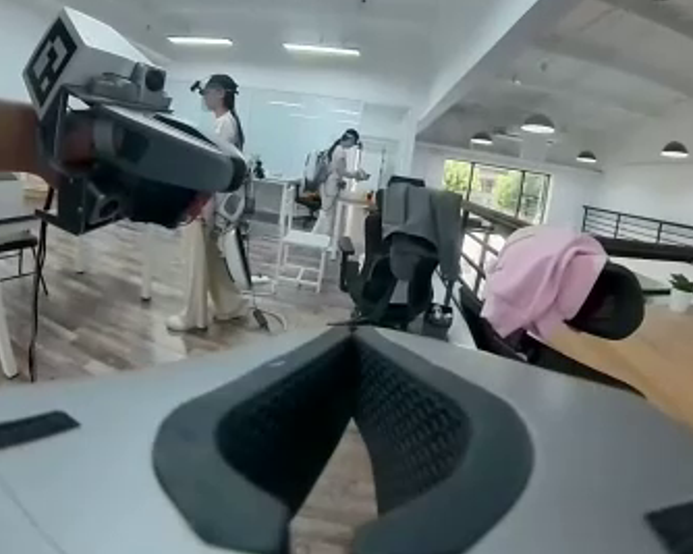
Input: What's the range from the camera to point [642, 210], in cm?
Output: Close to 471.4 cm.
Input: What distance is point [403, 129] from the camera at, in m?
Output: Roughly 5.134 m.
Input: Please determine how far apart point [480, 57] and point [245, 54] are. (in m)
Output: Roughly 4.816 m in a straight line.
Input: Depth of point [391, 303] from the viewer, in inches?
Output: About 72.3 in from the camera.
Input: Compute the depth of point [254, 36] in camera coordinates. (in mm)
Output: 4664 mm, roughly.
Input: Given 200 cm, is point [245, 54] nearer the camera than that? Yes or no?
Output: no
